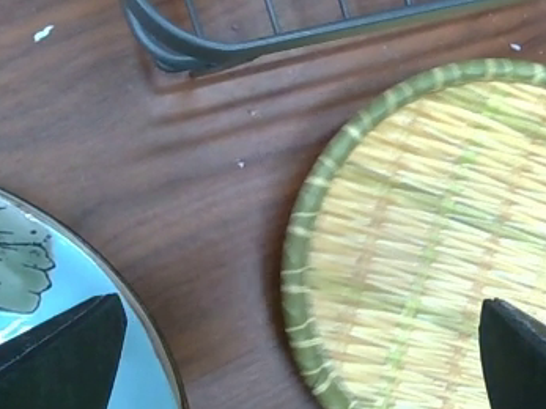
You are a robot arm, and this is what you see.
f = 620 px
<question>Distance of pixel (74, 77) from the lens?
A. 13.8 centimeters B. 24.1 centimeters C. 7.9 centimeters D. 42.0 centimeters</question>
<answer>B. 24.1 centimeters</answer>
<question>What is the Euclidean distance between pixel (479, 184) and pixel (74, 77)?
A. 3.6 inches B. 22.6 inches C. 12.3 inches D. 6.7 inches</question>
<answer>D. 6.7 inches</answer>
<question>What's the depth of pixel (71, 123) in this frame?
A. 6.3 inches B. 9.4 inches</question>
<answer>B. 9.4 inches</answer>
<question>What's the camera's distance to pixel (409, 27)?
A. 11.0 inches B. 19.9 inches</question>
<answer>A. 11.0 inches</answer>
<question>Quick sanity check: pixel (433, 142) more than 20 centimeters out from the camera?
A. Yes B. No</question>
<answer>A. Yes</answer>
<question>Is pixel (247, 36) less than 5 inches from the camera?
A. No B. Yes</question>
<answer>A. No</answer>
